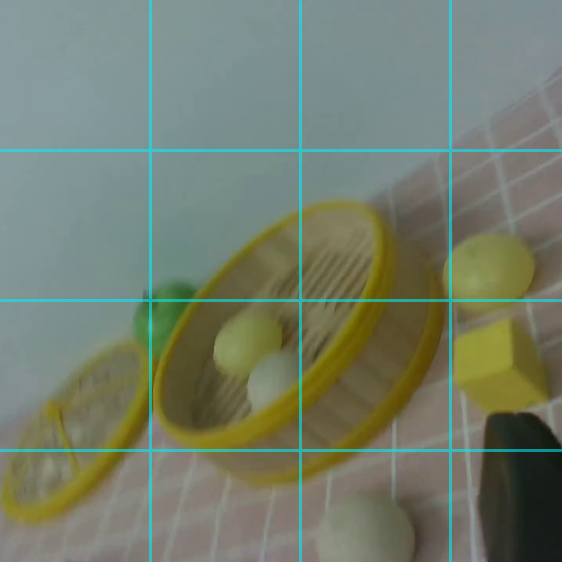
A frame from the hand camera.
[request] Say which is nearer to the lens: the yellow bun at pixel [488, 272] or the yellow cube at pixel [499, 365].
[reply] The yellow cube
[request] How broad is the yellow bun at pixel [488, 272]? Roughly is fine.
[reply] Around 5 centimeters
